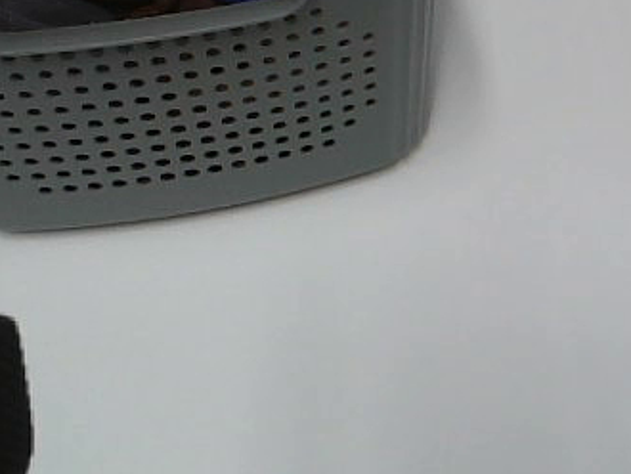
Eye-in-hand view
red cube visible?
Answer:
No
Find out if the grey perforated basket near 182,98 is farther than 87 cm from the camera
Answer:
No
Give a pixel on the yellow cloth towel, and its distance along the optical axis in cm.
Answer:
Not visible
